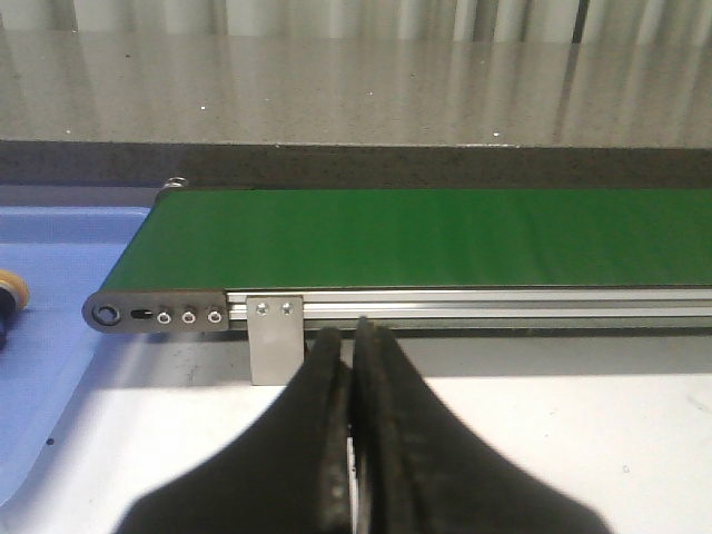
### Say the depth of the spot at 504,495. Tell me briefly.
The spot at 504,495 sits 0.061 m from the camera.

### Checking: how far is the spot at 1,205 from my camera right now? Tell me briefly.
The distance between the lens and the spot at 1,205 is 0.508 m.

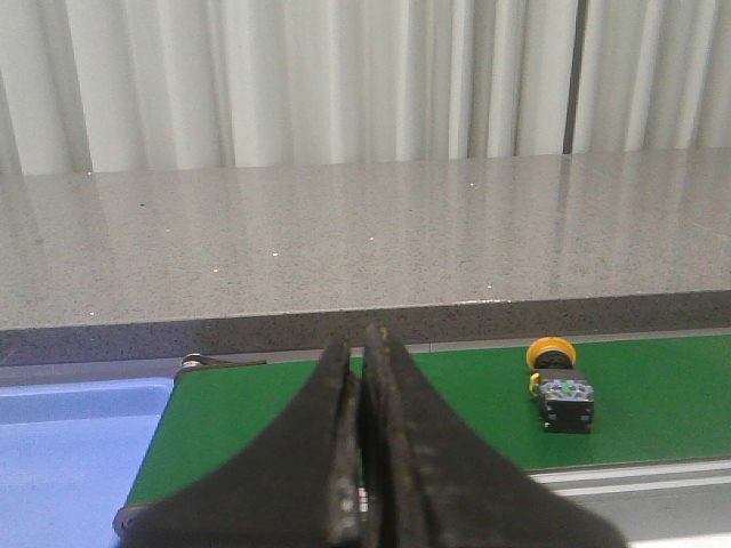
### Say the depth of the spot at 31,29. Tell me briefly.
The spot at 31,29 sits 1.033 m from the camera.

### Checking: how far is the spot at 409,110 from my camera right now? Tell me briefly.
The distance between the lens and the spot at 409,110 is 1.133 m.

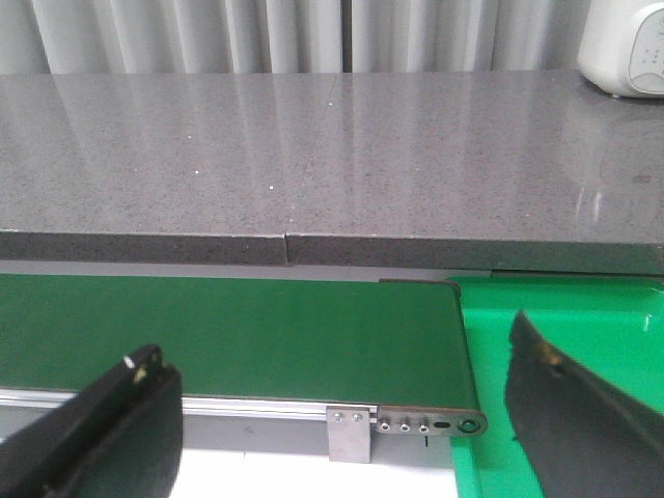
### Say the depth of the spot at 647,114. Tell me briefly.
The spot at 647,114 sits 0.814 m from the camera.

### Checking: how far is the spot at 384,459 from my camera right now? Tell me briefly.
The distance between the lens and the spot at 384,459 is 0.431 m.

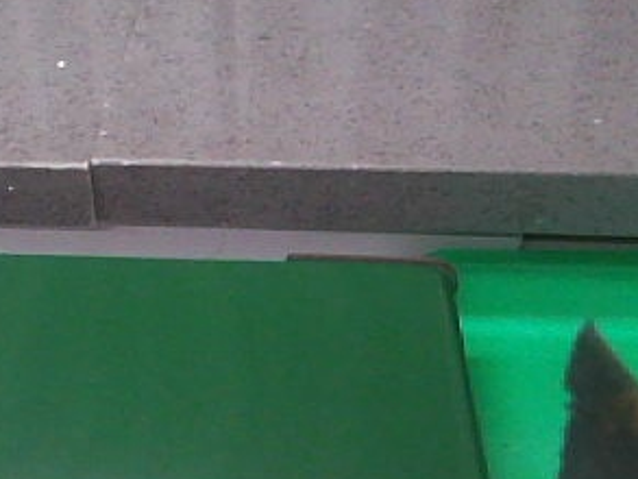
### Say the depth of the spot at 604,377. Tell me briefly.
The spot at 604,377 sits 0.115 m from the camera.

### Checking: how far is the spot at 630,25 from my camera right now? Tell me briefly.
The distance between the lens and the spot at 630,25 is 0.687 m.

